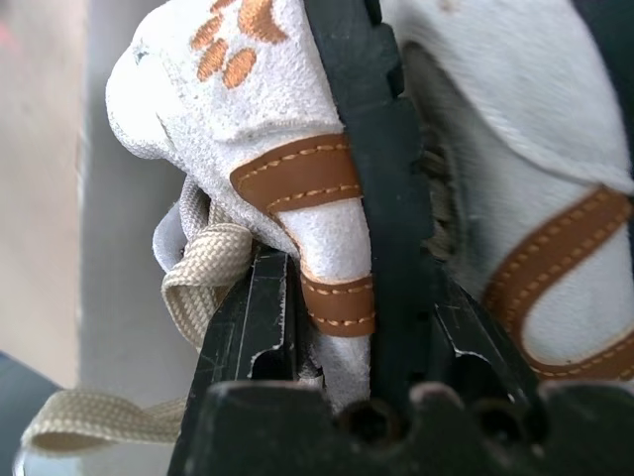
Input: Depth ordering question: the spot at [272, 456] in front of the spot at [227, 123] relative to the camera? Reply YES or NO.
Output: YES.
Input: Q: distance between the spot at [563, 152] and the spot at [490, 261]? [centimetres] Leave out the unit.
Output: 2.5
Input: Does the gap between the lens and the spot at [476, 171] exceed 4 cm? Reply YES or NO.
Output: YES.
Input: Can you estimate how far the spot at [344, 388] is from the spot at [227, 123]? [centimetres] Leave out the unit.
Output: 5.7
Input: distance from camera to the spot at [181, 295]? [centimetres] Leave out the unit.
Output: 8.7
